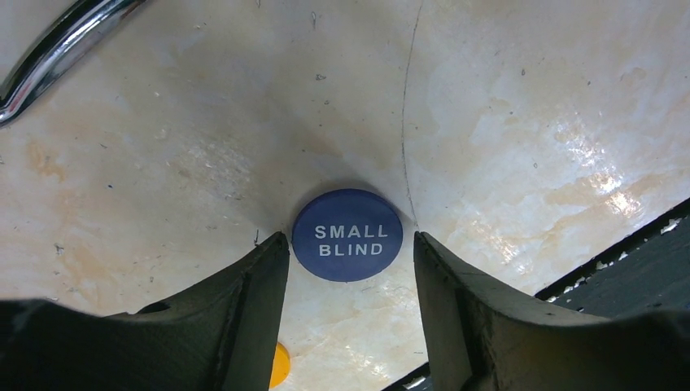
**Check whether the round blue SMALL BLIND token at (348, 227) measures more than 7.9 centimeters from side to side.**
no

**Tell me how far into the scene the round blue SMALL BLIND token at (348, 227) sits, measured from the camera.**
Maybe 14.3 centimeters.

